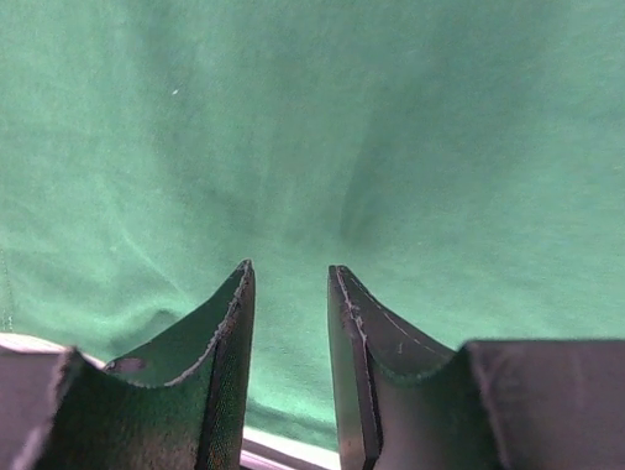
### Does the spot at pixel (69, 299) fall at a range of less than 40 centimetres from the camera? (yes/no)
yes

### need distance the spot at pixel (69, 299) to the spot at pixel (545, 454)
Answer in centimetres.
20.4 centimetres

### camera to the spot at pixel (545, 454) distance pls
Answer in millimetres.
31 millimetres

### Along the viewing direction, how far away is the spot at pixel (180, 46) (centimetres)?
13.8 centimetres

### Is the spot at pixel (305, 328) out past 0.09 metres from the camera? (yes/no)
yes

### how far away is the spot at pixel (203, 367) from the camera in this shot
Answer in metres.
0.074 metres

